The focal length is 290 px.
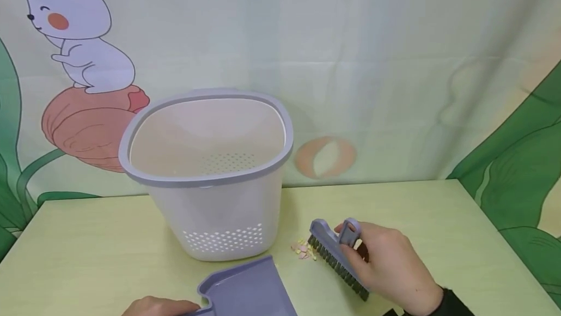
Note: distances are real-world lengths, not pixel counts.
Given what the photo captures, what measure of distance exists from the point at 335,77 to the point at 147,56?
1.034ft

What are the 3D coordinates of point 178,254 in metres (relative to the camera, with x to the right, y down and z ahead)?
(-0.195, 0.206, 0.557)

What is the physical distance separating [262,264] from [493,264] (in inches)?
16.93

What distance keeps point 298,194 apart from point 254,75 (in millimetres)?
323

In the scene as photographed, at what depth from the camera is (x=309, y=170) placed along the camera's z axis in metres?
0.690

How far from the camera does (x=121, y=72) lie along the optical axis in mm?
477

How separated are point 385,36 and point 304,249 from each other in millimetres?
449

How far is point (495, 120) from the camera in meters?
0.576

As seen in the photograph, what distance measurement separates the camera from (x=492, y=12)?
44.0 centimetres

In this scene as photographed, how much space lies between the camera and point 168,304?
41.1 cm

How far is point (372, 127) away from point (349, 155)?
0.088 meters

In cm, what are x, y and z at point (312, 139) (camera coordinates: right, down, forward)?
(6.9, -4.4, 63.2)

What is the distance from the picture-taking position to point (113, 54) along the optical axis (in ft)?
1.491

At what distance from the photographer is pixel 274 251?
1.920ft

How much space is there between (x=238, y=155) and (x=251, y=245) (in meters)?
0.212

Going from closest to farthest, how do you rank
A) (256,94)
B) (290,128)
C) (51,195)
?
(290,128) → (256,94) → (51,195)

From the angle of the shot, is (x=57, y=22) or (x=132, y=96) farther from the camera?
(x=132, y=96)

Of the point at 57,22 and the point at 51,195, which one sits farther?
the point at 51,195

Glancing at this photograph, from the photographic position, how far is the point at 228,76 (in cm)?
50.0

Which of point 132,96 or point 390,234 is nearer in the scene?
point 390,234

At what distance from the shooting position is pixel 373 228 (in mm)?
386

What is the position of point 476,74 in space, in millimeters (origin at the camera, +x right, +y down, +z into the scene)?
(349, -166, 522)

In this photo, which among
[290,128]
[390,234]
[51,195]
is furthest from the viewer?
[51,195]
